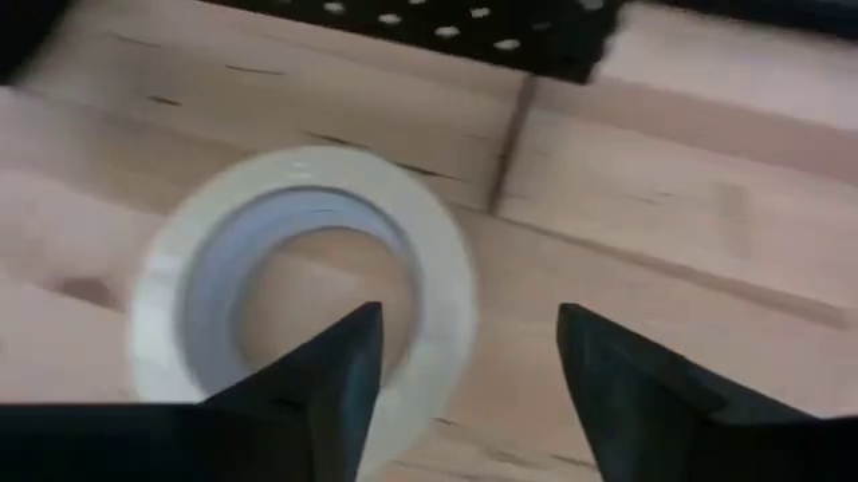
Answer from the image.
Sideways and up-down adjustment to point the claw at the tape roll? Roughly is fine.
58 mm left and 18 mm up.
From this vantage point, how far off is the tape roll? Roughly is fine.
157 mm.
